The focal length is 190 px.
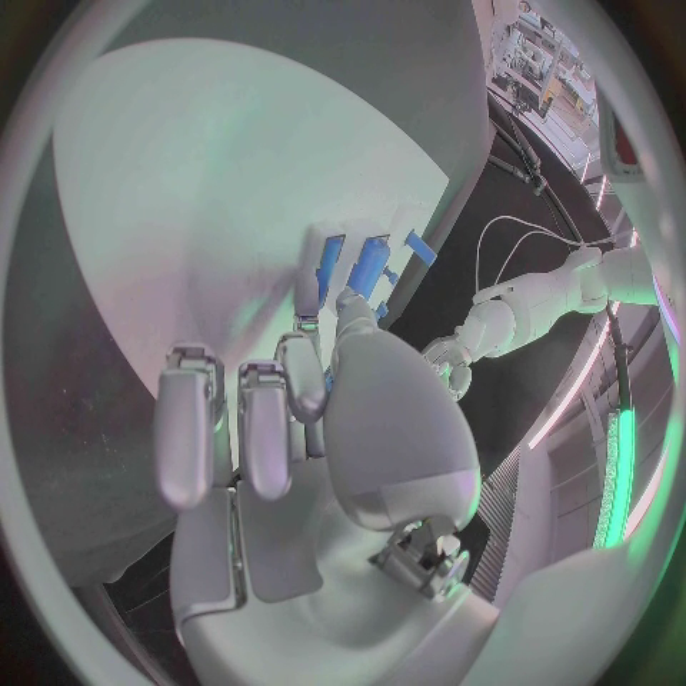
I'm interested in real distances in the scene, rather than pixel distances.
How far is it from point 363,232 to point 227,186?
92 millimetres

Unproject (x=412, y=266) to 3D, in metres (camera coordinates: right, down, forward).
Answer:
(0.174, -0.139, 0.412)

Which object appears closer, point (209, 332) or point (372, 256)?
point (209, 332)

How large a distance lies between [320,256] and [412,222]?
0.585ft

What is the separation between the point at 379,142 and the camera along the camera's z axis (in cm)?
10.1

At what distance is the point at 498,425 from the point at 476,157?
103.9cm

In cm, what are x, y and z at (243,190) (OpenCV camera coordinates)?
(-3.9, -5.1, 6.6)

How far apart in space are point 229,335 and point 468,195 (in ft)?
2.362

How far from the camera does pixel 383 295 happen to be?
1.072ft

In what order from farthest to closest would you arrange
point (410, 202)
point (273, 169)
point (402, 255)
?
point (402, 255)
point (410, 202)
point (273, 169)

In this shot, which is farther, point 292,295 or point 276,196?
point 292,295

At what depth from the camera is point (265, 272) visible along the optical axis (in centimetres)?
10.5

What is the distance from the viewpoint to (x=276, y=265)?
0.109 m

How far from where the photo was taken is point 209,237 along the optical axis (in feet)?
0.218

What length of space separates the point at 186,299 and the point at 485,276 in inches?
32.70

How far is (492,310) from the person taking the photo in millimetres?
300

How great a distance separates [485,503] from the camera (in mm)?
903

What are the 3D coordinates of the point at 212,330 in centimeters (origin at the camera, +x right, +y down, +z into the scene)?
(-7.1, -0.5, 9.7)

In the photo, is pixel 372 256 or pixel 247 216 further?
pixel 372 256

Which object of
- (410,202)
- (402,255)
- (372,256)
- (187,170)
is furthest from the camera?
(402,255)

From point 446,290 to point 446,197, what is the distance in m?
0.476

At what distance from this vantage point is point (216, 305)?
0.090 m

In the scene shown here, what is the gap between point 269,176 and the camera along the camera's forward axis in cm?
7.0
